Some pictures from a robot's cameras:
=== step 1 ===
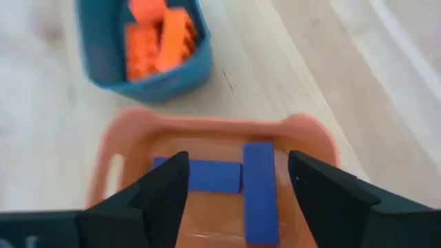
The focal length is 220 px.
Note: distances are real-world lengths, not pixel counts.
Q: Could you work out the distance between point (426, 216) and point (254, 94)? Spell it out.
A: Six inches
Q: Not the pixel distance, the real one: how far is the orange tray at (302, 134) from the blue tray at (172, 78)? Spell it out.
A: Four inches
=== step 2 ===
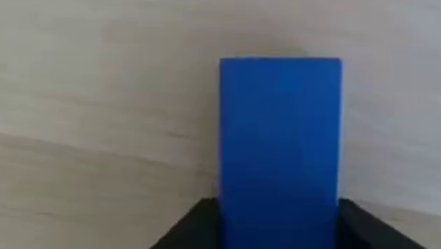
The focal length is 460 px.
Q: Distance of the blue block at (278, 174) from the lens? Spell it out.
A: Four inches
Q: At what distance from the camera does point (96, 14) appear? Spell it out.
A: Four inches
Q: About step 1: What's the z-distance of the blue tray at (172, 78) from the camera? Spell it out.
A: Six inches
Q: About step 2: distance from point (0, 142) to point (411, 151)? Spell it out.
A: Four inches
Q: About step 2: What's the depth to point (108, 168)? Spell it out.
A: Four inches
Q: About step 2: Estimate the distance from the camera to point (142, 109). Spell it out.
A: Four inches
